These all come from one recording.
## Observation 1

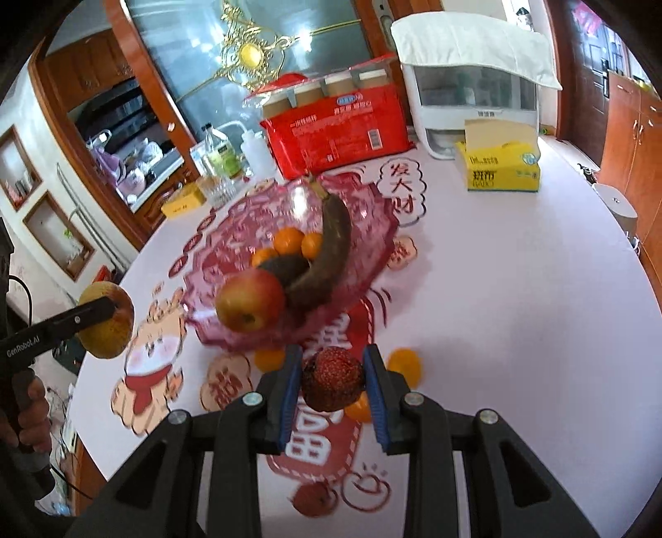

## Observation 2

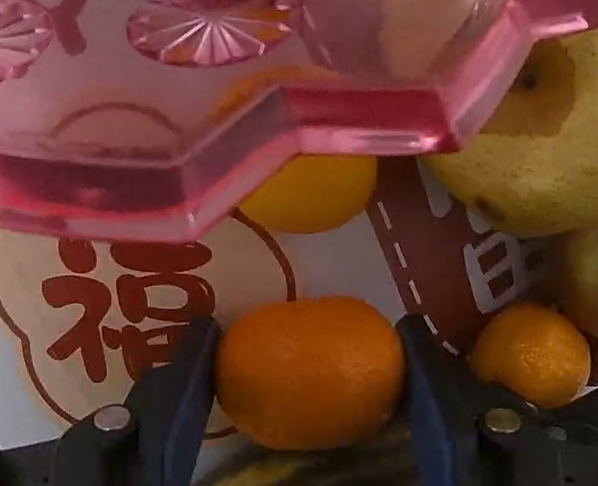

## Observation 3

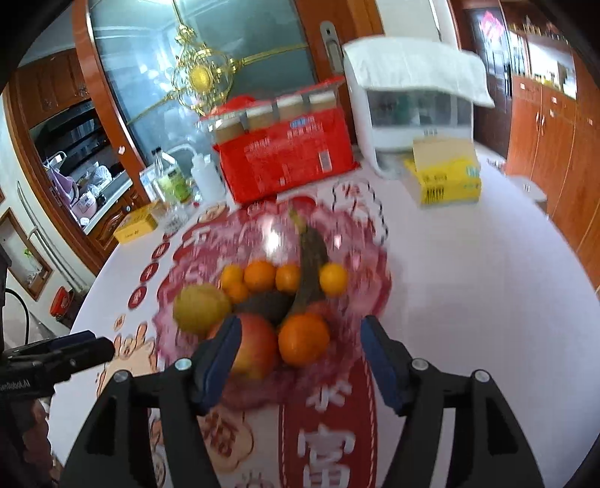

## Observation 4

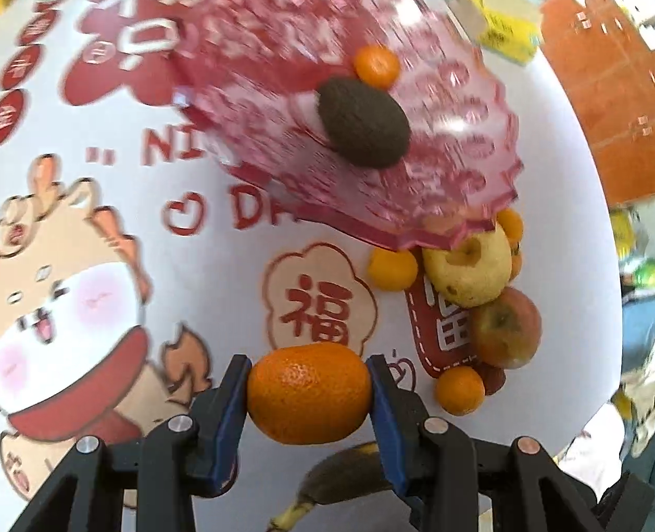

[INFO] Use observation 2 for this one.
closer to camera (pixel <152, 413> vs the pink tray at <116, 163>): The pink tray at <116, 163>.
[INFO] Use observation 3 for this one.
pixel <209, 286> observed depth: 238 millimeters.
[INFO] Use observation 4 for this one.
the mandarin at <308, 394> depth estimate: 92 millimeters.
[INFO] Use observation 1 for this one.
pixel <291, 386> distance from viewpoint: 87 millimeters.
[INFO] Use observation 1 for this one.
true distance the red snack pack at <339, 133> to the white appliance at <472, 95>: 269 millimeters.
